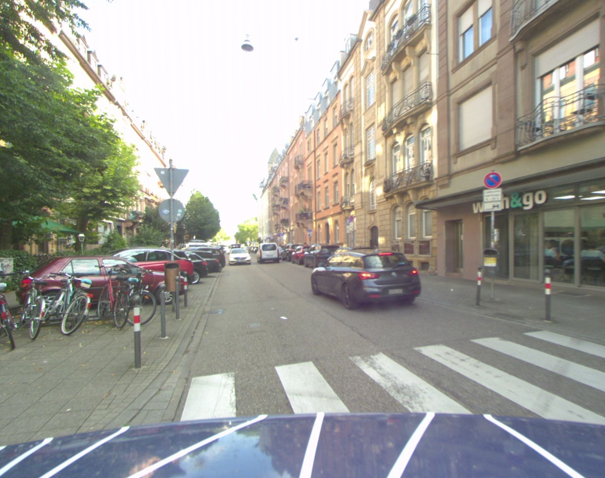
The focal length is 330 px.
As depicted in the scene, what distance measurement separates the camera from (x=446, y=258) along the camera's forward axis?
1344 centimetres

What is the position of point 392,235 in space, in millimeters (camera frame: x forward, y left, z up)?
(18607, -5289, 191)

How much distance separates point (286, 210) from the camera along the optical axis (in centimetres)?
5487

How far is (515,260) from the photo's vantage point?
11956 mm

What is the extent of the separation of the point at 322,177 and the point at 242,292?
2476 centimetres

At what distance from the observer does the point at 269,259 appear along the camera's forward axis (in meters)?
28.9

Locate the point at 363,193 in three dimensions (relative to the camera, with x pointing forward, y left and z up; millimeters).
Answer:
(22413, -4333, 3123)

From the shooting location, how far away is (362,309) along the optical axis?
6899 millimetres

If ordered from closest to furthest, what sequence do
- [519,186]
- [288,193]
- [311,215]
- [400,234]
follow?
[519,186], [400,234], [311,215], [288,193]

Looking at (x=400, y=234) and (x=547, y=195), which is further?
(x=400, y=234)

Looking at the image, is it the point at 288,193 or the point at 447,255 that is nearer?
the point at 447,255

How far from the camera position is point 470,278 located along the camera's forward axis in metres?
11.9

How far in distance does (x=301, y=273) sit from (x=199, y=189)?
54.2 meters

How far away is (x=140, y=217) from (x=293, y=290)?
3163cm

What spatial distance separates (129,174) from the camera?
60.0 ft

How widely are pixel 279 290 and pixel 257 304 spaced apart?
290cm

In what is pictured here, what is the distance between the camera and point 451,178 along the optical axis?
1321cm

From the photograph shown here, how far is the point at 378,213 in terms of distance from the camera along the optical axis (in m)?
20.0

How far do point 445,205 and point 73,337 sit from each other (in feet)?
38.8

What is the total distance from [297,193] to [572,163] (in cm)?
3397

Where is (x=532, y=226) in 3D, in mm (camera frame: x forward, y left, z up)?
(9687, -7177, 391)

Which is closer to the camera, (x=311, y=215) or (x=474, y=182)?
(x=474, y=182)

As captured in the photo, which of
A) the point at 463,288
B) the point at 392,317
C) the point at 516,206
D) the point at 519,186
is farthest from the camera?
the point at 463,288
